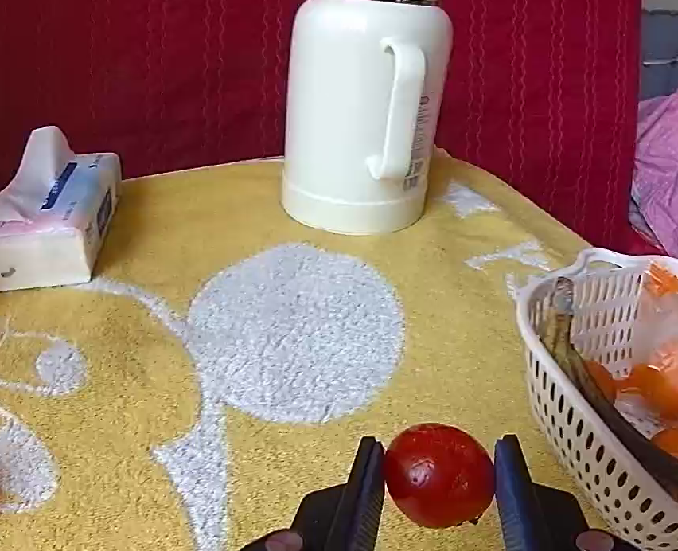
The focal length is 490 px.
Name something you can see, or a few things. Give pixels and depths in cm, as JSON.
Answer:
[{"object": "cloth", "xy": [126, 358], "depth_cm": 25.8}, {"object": "dark banana", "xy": [651, 454], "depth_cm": 15.8}]

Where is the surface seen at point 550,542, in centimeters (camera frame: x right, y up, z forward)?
(3.5, -4.6, 7.0)

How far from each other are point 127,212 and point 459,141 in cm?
70.6

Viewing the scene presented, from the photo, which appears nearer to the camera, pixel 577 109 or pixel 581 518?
pixel 581 518

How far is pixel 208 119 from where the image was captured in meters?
0.802

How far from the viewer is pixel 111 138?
764 mm

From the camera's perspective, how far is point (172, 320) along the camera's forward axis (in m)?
0.289

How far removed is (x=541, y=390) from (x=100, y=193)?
0.337 metres

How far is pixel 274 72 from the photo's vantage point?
2.638 feet

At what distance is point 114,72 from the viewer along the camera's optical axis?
0.724 m

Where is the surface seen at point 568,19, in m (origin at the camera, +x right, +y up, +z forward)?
(0.472, 0.586, 0.894)

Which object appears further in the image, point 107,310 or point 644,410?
point 107,310

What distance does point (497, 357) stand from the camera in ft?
0.899

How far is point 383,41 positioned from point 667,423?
11.62 inches

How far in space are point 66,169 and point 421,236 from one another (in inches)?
11.71

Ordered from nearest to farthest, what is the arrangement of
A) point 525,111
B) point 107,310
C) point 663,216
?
point 107,310 < point 525,111 < point 663,216

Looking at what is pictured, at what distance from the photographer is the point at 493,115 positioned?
3.040ft

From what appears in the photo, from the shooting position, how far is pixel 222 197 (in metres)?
0.419
